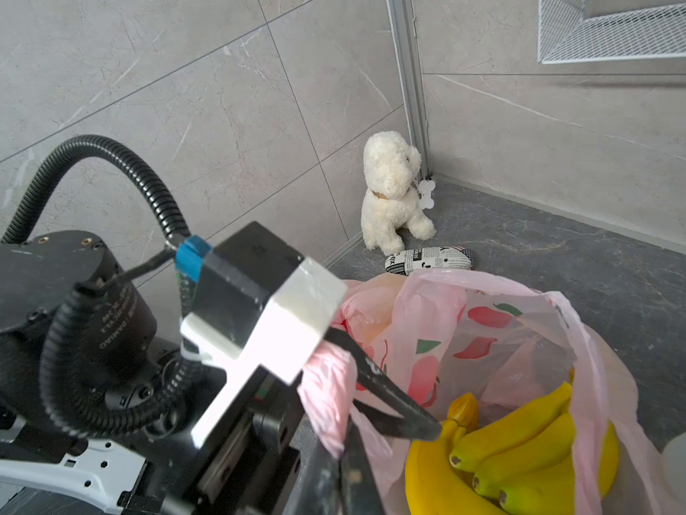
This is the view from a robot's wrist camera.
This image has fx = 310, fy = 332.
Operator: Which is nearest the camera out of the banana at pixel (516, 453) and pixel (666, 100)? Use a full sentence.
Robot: Between the banana at pixel (516, 453) and pixel (666, 100), the lens is nearest to the banana at pixel (516, 453).
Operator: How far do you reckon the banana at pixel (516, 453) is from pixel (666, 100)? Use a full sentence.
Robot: Going straight from the banana at pixel (516, 453) to pixel (666, 100) covers 0.486 meters.
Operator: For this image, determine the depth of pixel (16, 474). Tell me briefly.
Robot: Measured from the camera, pixel (16, 474) is 0.268 meters away.
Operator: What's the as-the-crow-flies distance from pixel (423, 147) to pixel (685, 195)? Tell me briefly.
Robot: As the crow flies, pixel (423, 147) to pixel (685, 195) is 0.501 meters.
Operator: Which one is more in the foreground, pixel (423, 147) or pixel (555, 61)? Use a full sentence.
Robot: Of pixel (555, 61) and pixel (423, 147), the one nearer the lens is pixel (555, 61).
